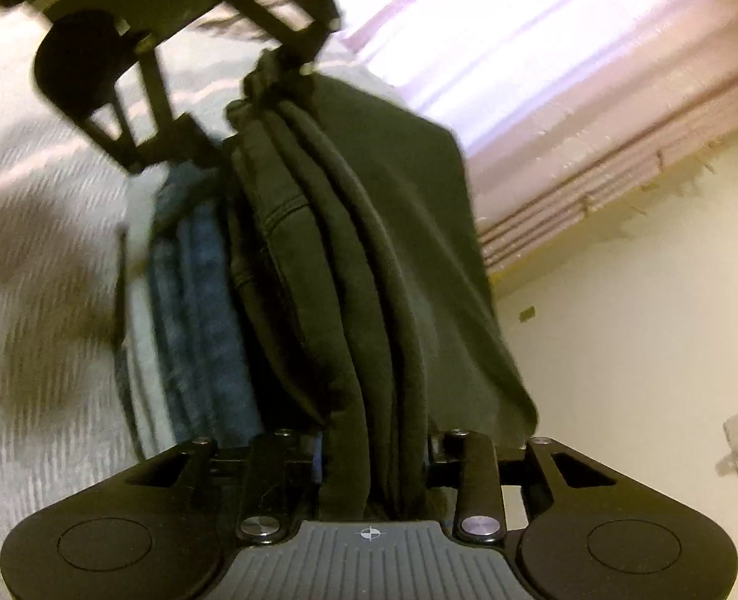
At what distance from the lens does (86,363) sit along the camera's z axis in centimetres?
24.0

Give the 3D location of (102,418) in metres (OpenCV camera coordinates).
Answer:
(-0.207, 0.088, 0.233)

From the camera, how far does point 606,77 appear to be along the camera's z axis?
121.5 centimetres

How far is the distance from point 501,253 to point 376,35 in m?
1.202

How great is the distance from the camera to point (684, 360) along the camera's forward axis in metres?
1.002

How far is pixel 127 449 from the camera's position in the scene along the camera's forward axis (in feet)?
0.769

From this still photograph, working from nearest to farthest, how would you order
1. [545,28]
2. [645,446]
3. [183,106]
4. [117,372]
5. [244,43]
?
1. [117,372]
2. [183,106]
3. [244,43]
4. [645,446]
5. [545,28]

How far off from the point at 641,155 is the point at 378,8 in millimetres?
1326

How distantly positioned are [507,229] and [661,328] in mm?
874

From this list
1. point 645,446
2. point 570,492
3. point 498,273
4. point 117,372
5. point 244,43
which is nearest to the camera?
point 570,492

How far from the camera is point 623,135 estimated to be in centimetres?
133.4

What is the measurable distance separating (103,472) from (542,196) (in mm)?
1826

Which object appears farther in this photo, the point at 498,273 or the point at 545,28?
the point at 498,273

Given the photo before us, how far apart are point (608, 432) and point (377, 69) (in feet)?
5.610

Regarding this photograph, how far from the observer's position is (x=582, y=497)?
59 millimetres

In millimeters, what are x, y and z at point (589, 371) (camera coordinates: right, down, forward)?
(874, 265, 1318)

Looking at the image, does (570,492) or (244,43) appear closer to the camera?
(570,492)

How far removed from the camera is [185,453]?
78 millimetres

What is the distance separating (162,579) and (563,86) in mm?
1832

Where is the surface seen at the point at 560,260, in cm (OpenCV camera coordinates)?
(101.0, -22.2, 184.2)

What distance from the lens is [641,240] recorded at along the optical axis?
147.9 centimetres

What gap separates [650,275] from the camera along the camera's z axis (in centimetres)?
133.3

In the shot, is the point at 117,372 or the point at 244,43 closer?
the point at 117,372
